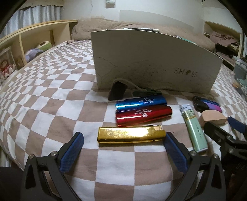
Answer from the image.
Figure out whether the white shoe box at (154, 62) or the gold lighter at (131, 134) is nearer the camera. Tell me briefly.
The closer one is the gold lighter.
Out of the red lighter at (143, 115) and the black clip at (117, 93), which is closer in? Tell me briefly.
The red lighter is nearer the lens.
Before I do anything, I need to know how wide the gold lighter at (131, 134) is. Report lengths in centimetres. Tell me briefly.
My estimate is 1.9 centimeters.
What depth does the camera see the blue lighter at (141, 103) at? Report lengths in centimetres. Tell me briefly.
About 13.6 centimeters.
